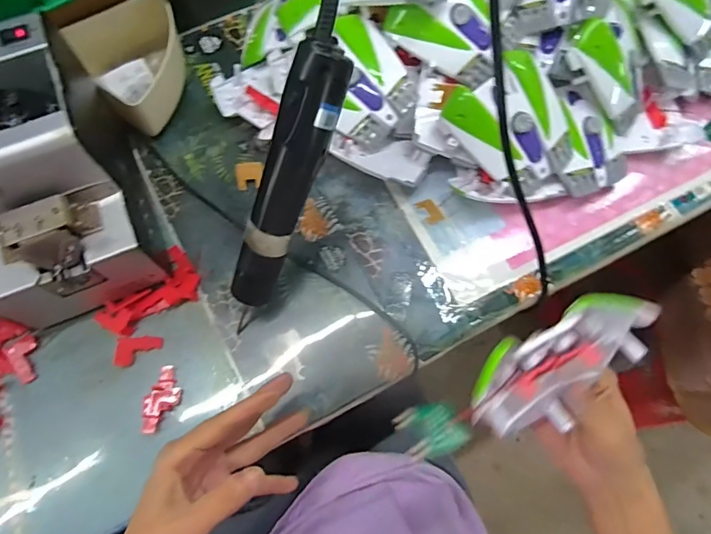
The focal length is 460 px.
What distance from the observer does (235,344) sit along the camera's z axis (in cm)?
39.5

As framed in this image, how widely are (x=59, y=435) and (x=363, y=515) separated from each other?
0.932 ft

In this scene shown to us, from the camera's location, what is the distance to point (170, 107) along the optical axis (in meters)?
0.459

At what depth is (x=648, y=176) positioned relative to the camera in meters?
0.460

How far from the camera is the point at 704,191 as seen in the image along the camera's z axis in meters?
0.455

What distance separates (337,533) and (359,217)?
0.301 m

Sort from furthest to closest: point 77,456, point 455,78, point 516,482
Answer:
point 516,482, point 455,78, point 77,456

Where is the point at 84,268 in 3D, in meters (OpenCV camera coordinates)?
(-0.207, 0.001, 0.341)

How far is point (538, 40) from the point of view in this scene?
41.9cm

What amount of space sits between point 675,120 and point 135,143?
1.775 feet

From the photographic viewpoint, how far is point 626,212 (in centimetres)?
44.1

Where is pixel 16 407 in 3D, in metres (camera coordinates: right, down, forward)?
(-0.284, 0.117, 0.373)

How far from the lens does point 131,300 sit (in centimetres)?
39.1

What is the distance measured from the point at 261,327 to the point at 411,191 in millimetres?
192

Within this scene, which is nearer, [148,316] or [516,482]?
[148,316]

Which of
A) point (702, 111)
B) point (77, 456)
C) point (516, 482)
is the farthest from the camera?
point (516, 482)

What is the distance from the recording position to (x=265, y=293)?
37.3cm

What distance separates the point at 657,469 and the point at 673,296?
2.050 feet

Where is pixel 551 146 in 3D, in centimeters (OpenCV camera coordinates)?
(17.0, -10.5, 40.3)

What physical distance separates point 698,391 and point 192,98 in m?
0.768

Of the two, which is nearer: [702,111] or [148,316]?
[148,316]

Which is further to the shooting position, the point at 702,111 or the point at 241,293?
the point at 702,111

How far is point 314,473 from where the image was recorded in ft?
1.606
